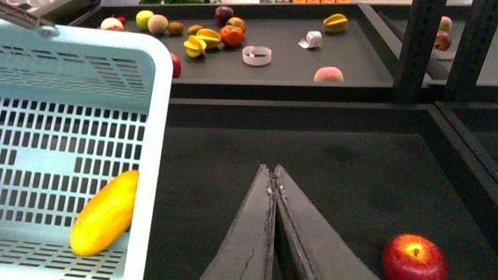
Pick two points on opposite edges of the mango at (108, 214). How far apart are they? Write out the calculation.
Actual size ≈ 5.9 cm
Edges: (92, 198), (125, 231)
Size in the image = √((125 - 92)² + (231 - 198)²) = 47 px
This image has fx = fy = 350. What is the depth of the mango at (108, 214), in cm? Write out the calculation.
Depth = focal length × actual size / size in the image = 350 × 5.9 / 47 = 43.9 cm
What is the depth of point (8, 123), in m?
0.523
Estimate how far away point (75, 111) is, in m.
0.527
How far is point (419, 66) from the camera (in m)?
0.779
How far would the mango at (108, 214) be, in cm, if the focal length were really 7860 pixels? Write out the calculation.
Depth = focal length × actual size / size in the image = 7860 × 5.9 / 47 = 986.7 cm
